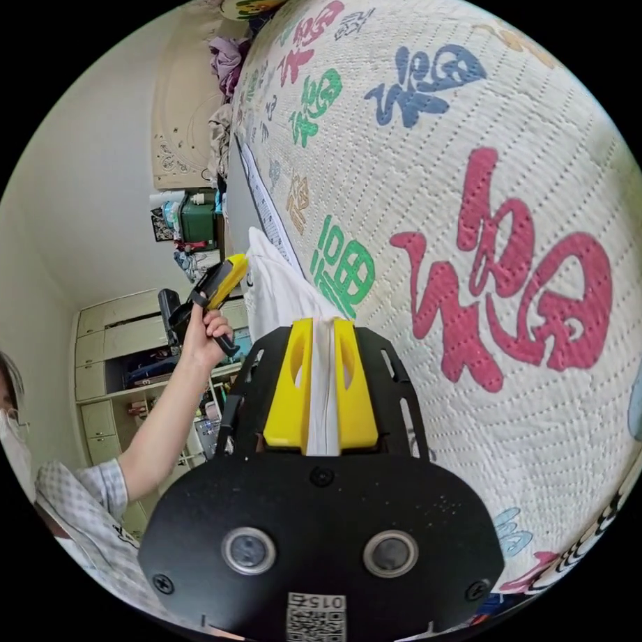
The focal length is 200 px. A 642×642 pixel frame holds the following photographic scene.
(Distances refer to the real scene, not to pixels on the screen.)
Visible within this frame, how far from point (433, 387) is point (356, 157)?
0.181 meters

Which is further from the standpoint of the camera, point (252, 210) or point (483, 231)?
point (252, 210)

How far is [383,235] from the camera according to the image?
0.417 feet

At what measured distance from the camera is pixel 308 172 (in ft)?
0.606

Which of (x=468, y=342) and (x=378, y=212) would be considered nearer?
(x=468, y=342)

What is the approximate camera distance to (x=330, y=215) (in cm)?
17.3

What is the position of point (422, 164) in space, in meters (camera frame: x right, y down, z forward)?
(0.058, -0.091, 0.083)

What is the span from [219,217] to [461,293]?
165.6 centimetres

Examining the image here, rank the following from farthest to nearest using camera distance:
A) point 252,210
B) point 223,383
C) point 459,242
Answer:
point 223,383
point 252,210
point 459,242

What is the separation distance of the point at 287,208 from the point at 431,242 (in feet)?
0.769

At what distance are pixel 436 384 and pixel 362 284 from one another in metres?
0.097

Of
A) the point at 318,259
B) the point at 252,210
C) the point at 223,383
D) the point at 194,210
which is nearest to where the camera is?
the point at 318,259

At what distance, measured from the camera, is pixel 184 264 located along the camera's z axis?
161.1cm

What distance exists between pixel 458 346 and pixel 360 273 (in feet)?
0.312

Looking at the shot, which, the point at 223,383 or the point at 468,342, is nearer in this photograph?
the point at 468,342

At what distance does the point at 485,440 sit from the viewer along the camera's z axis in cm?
8.2

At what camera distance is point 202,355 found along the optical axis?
29.0 centimetres

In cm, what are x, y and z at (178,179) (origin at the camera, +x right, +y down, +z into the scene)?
(-110.1, -108.5, 103.6)

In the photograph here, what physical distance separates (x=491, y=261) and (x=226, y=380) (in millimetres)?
2585

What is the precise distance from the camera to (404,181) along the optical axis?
97 millimetres

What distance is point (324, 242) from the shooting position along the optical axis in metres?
0.197

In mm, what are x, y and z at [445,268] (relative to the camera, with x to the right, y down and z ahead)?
(69, -30, 94)

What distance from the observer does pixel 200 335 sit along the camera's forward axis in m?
0.287
